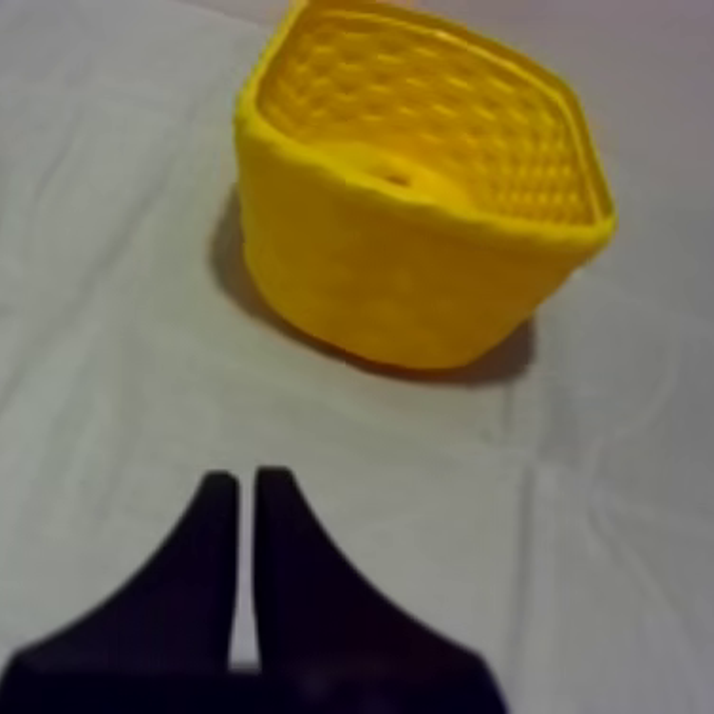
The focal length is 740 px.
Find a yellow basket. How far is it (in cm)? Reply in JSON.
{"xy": [430, 204], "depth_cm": 27.3}
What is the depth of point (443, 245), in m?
0.285
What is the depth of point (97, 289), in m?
0.349
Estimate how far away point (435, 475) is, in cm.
32.6
